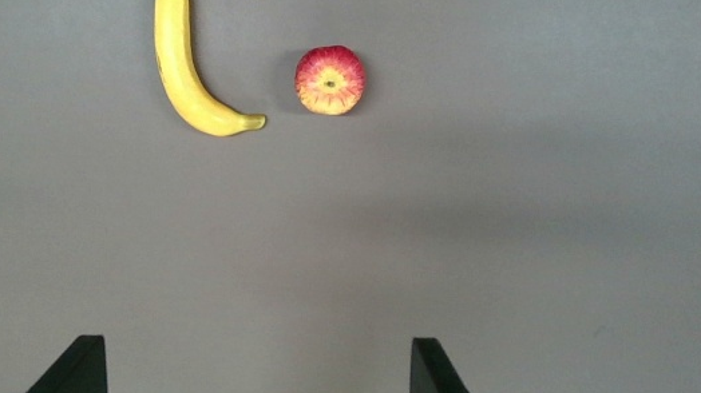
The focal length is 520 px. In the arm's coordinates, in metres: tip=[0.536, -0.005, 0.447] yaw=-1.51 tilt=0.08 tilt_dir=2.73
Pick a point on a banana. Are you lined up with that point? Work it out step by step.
Banana: at (204, 112)
Where the gripper would land: (296, 159)
Gap right in the image ~ -0.100 m
Gap up in the image ~ 0.058 m
Image right, in the arm's axes = (cos(yaw), sin(yaw)) = (cos(-1.51), sin(-1.51)) = (0.061, -0.998)
Image up, in the arm's axes = (-sin(yaw), cos(yaw)) = (0.998, 0.061)
Move = gap right * image right + gap up * image up = -0.100 * (0.061, -0.998) + 0.058 * (0.998, 0.061) = (0.052, 0.103) m
Target = tip + move = (0.536, -0.005) + (0.052, 0.103) = (0.588, 0.098) m
Length of the move = sqrt(0.052**2 + 0.103**2) = 0.115 m
Lined up (within 0.02 m)? 0.115 >= 0.02, so no
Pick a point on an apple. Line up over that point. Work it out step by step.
Apple: at (329, 72)
Where the gripper would land: (296, 159)
Gap right in the image ~ 0.037 m
Gap up in the image ~ 0.099 m
Image right, in the arm's axes = (cos(yaw), sin(yaw)) = (cos(-1.51), sin(-1.51)) = (0.061, -0.998)
Image up, in the arm's axes = (-sin(yaw), cos(yaw)) = (0.998, 0.061)
Move = gap right * image right + gap up * image up = 0.037 * (0.061, -0.998) + 0.099 * (0.998, 0.061) = (0.101, -0.031) m
Target = tip + move = (0.536, -0.005) + (0.101, -0.031) = (0.637, -0.036) m
Length of the move = sqrt(0.101**2 + (-0.031)**2) = 0.106 m
Lined up before the move (within 0.02 m)? 0.106 >= 0.02, so no
